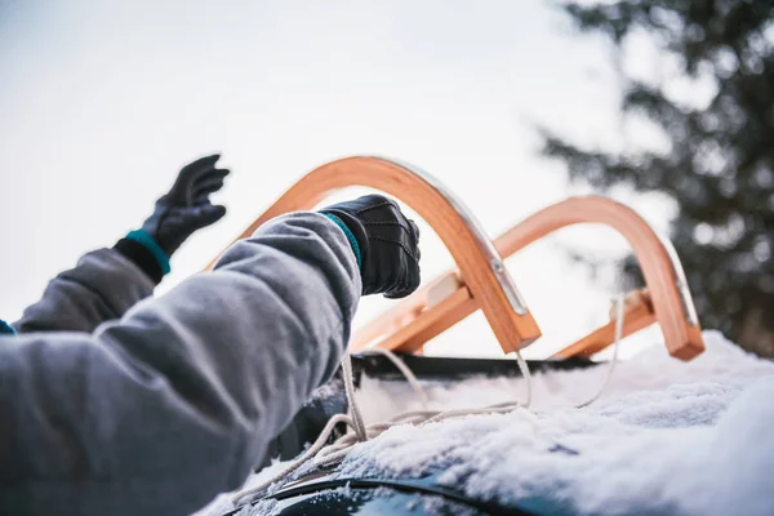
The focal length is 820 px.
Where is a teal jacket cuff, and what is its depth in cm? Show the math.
Pixel: (348, 238)
Endpoints: (329, 213), (361, 270)
Span in pixels = sqrt((361 - 329)^2 + (270 - 213)^2) = 65 px
Real span: about 6.7 cm
Depth = focal length * real span / span in pixels = 820 * 6.7 / 65 = 84.5 cm
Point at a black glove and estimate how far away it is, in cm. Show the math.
Pixel: (176, 218)
Endpoints: (137, 265), (219, 155)
Span in pixels = sqrt((219 - 137)^2 + (265 - 155)^2) = 137 px
Real span: about 19.0 cm
Depth = focal length * real span / span in pixels = 820 * 19.0 / 137 = 113.7 cm
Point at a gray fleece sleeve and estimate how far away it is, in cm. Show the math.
Pixel: (88, 294)
Endpoints: (14, 328), (141, 271)
Span in pixels = sqrt((141 - 14)^2 + (328 - 271)^2) = 139 px
Real span: about 17.8 cm
Depth = focal length * real span / span in pixels = 820 * 17.8 / 139 = 105.0 cm
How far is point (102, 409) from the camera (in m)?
0.636
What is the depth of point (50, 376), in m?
0.639
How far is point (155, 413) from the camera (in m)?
0.643
